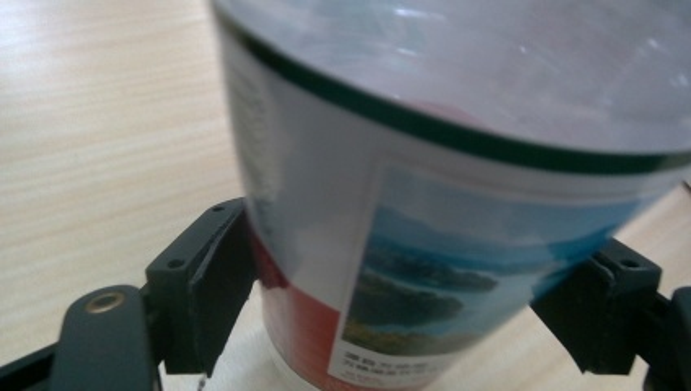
Q1. between point (39, 92) and point (647, 331) which is further from camera
A1. point (39, 92)

Q2. Between point (142, 64) and point (67, 282), which is at greater depth?
A2. point (142, 64)

Q3. What's farther from the viewpoint: point (191, 142) or point (88, 266)?
A3. point (191, 142)

